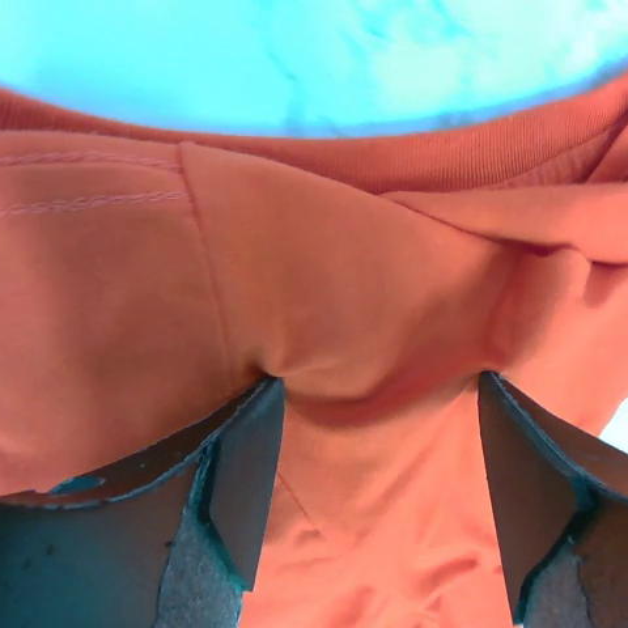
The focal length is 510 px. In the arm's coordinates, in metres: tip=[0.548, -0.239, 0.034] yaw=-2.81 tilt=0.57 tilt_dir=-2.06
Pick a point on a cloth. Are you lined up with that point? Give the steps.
Cloth: pixel (148, 268)
Going straight down, the gripper lands at: (372, 371)
Gap right in the picture ≈ -0.053 m
Gap up in the picture ≈ 0.040 m
Picture right, in the arm's axes = (cos(yaw), sin(yaw)) = (cos(-2.81), sin(-2.81)) = (-0.946, -0.326)
Picture up, in the arm's axes = (-sin(yaw), cos(yaw)) = (0.326, -0.946)
Move = gap right * picture right + gap up * picture up = -0.053 * (-0.946, -0.326) + 0.040 * (0.326, -0.946) = (0.063, -0.021) m
New position = tip + move = (0.548, -0.239) + (0.063, -0.021) = (0.611, -0.260) m
Length of the move = sqrt(0.063^2 + (-0.021)^2) = 0.066 m
Lined up (within 0.02 m)? 0.066 >= 0.02, so no
